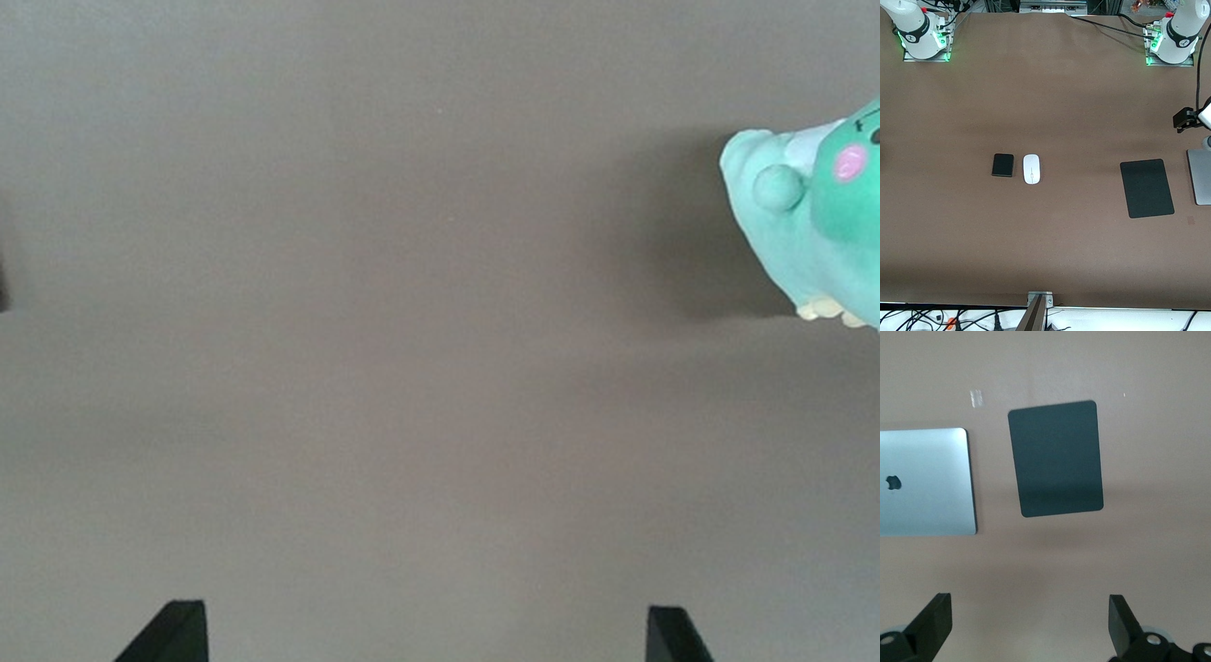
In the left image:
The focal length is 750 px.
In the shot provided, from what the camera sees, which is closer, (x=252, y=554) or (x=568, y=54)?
(x=568, y=54)

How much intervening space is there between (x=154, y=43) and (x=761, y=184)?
0.375 meters

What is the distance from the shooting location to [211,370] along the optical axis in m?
0.547

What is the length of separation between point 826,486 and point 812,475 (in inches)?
0.63

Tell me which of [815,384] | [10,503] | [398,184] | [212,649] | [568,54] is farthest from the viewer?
[212,649]

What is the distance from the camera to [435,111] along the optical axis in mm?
484

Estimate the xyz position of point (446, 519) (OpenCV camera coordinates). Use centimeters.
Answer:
(0.6, 14.7, 58.1)

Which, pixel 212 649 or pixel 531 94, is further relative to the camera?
pixel 212 649

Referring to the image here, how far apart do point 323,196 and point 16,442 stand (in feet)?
0.992

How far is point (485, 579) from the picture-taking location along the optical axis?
598mm

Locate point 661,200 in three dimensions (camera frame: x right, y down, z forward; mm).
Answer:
(148, -87, 496)

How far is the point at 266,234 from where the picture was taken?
0.514m

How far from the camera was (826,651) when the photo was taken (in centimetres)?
61.0

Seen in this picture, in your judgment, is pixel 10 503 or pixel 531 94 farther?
pixel 10 503

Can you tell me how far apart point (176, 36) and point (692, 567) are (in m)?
0.536

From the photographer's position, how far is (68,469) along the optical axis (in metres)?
0.577

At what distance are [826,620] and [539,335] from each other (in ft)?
1.168

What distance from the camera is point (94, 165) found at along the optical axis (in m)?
0.504

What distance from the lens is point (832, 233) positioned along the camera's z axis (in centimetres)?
35.7

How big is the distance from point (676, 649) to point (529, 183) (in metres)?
0.402

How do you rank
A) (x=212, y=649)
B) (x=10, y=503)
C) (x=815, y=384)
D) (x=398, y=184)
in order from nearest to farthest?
(x=398, y=184), (x=815, y=384), (x=10, y=503), (x=212, y=649)

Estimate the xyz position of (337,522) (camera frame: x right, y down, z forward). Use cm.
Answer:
(-8.0, 14.9, 58.4)

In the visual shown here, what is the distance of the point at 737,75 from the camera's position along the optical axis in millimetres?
469
